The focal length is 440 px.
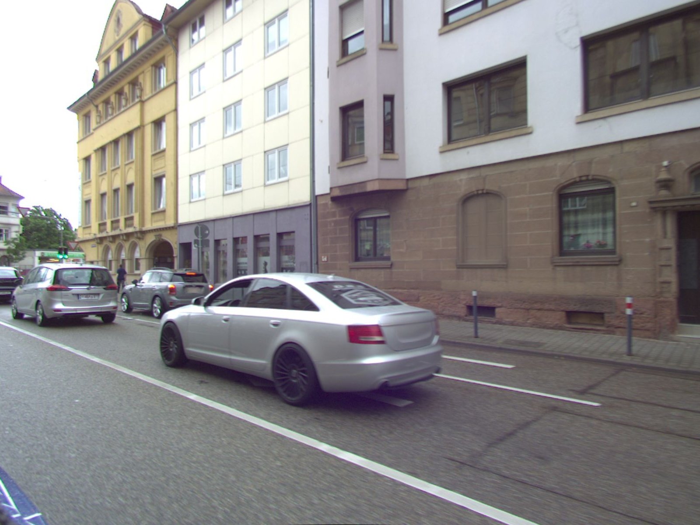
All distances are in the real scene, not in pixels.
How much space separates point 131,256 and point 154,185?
5.24 m

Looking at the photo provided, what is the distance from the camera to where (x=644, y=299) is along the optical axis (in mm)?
9207

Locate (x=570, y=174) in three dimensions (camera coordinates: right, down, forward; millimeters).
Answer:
(5116, -1992, 10197)

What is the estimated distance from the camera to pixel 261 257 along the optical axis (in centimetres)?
1865

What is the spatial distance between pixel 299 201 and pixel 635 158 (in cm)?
1063

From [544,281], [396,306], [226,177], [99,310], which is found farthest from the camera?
[226,177]

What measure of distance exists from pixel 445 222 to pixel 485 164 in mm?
1844

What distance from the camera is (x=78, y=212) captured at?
110 ft

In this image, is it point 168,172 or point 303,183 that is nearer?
point 303,183

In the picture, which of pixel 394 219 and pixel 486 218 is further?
pixel 394 219

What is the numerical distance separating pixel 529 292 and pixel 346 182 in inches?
251

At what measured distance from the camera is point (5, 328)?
1101 cm

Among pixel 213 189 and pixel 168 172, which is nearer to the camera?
pixel 213 189

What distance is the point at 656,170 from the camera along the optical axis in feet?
30.0

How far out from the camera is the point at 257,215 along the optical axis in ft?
59.2

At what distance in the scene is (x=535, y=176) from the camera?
10784mm

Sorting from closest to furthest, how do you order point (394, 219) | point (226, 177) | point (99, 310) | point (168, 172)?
point (99, 310)
point (394, 219)
point (226, 177)
point (168, 172)

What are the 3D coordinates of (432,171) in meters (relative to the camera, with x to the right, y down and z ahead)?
(2.37, -2.55, 12.62)

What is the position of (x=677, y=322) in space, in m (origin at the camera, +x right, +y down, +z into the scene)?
(6.53, 1.16, 8.81)

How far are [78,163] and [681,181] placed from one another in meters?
37.9

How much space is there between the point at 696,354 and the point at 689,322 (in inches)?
72.4

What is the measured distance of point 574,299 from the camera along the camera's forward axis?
10100 mm

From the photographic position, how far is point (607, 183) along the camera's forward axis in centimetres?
990
